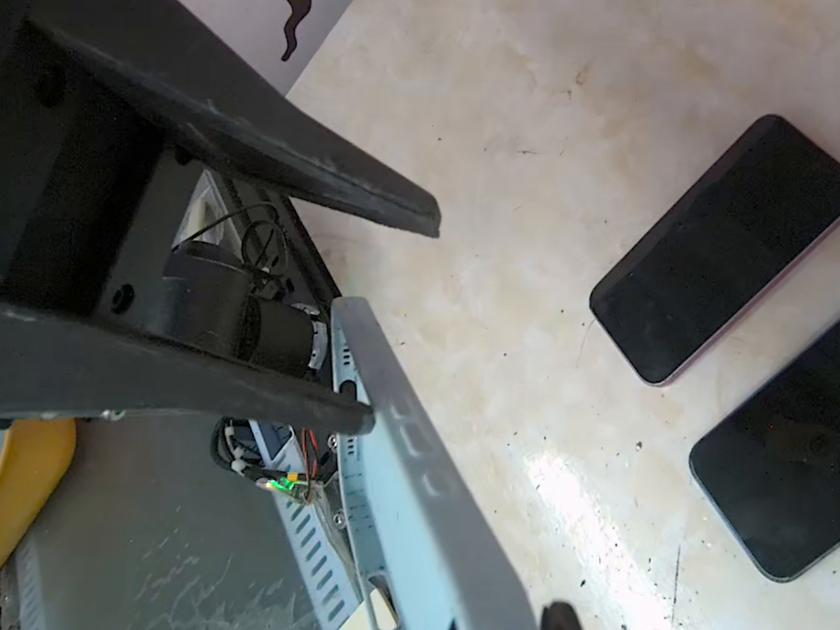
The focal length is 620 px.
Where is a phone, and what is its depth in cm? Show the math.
Location: (768, 200)
Endpoints: (677, 202), (762, 292)
Apparent size = sqrt((762 - 677)^2 + (292 - 202)^2) = 124 px
Physical size ≈ 6.8 cm
Depth = focal length * physical size / apparent size = 620 * 6.8 / 124 = 34.0 cm
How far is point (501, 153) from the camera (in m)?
0.450
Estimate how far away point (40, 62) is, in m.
0.116
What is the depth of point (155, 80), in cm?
11.7
